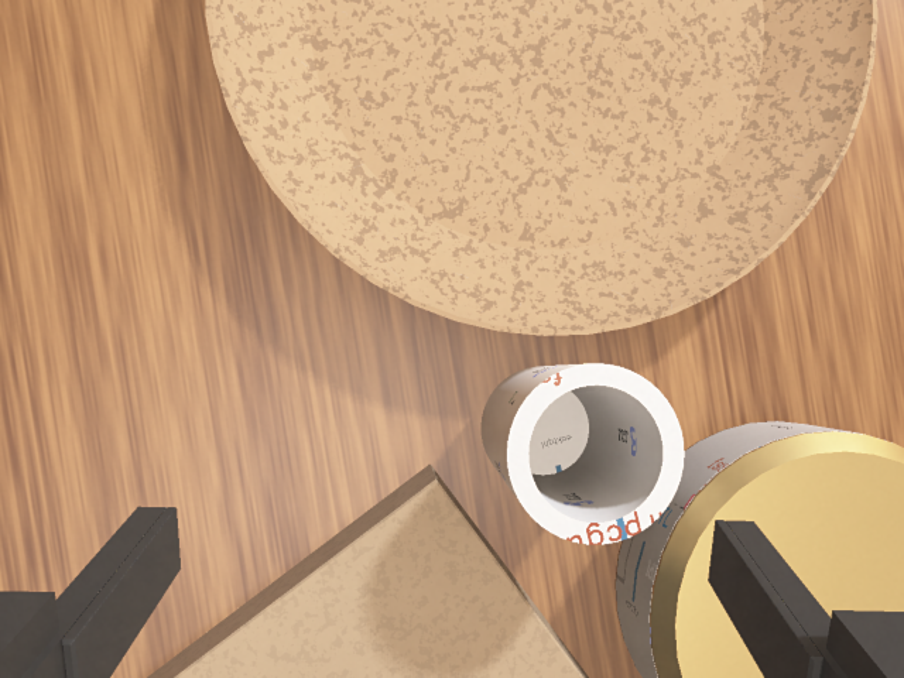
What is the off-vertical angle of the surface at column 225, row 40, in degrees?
47 degrees.

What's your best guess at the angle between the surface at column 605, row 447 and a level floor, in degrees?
88 degrees.

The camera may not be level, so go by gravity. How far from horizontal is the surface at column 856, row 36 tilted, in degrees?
40 degrees.

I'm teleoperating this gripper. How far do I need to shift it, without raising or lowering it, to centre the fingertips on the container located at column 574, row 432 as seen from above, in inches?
1.3 inches.

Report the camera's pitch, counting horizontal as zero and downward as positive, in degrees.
85 degrees.

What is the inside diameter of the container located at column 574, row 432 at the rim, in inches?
1.0 inches.

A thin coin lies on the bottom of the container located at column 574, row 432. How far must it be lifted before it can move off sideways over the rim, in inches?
2.0 inches.

